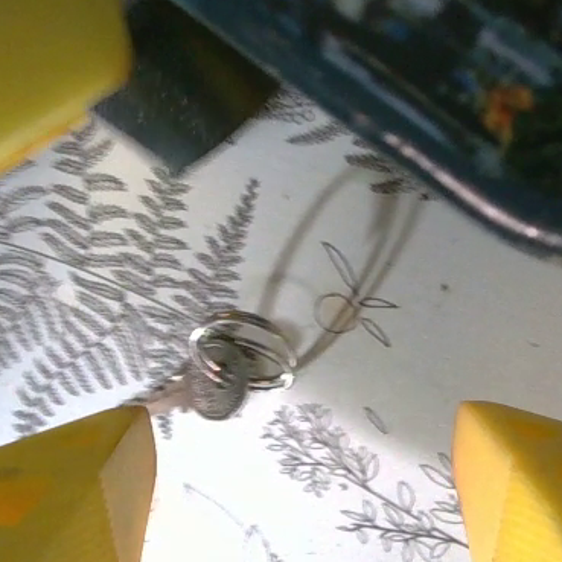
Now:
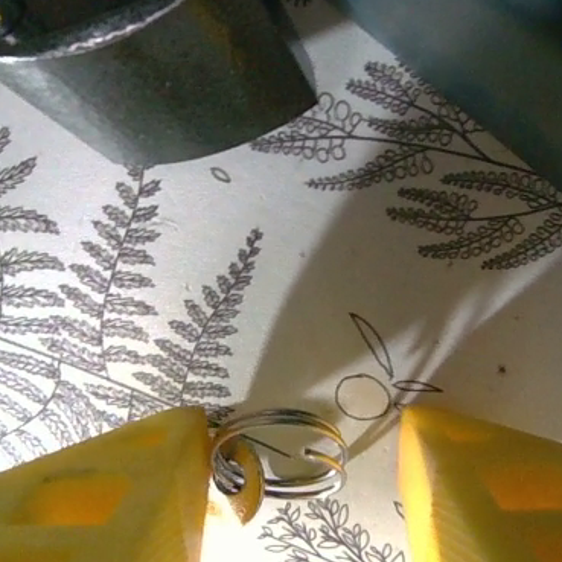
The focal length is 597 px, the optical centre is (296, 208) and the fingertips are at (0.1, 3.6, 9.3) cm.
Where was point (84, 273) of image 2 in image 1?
[142, 219]
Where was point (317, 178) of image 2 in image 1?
[295, 136]
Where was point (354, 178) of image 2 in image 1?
[321, 135]
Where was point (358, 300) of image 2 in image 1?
[328, 232]
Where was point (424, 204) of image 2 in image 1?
[372, 150]
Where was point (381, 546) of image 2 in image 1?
[357, 448]
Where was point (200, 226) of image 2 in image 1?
[216, 177]
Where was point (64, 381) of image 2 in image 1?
[127, 304]
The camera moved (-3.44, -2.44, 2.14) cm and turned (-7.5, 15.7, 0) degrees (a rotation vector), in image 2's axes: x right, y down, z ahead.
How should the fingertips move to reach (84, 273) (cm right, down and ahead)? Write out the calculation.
Match in image 1: (142, 219)
Lens distortion: small
Corrected for the turn = (142, 219) rotated by (7.5, -15.7, 0) degrees = (-53, 137)
Parallax in x = -53 - 84 = -137 px
Pixels from centre = -53 - 296 = -349 px
Depth = (focal length * move right - pixels from centre * move ahead) / parallax = (597 * (-3.44) - (-349) * 2.14) / (-137) = (-2053.68 - (-746.86)) / (-137) = -1306.82 / (-137) = 9.5 cm
Right of the camera = (x - centre x) * depth / focal length = (84 - 296) * 9.5 / 597 = -3.4 cm
Down from the camera = (y - centre y) * depth / focal length = (273 - 208) * 9.5 / 597 = 1.0 cm
Offset = (right, down, depth) - fingertips = (-3.4, 1.0, 9.5) - (0.1, 3.6, 9.3) = (-3.5, -2.6, 0.2) cm
Between the fingers? no
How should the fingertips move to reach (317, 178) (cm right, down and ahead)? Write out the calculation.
Match in image 1: (295, 136)
Lens distortion: small
Corrected for the turn = (295, 136) rotated by (7.5, -15.7, 0) degrees = (125, 50)
Parallax in x = 125 - 317 = -192 px
Pixels from centre = 125 - 296 = -171 px
Depth = (focal length * move right - pixels from centre * move ahead) / parallax = (597 * (-3.44) - (-171) * 2.14) / (-192) = (-2053.68 - (-365.94)) / (-192) = -1687.74 / (-192) = 8.8 cm
Right of the camera = (x - centre x) * depth / focal length = (317 - 296) * 8.8 / 597 = 0.3 cm
Down from the camera = (y - centre y) * depth / focal length = (178 - 208) * 8.8 / 597 = -0.4 cm
Offset = (right, down, depth) - fingertips = (0.3, -0.4, 8.8) - (0.1, 3.6, 9.3) = (0.2, -4.0, -0.5) cm
Between the fingers? no
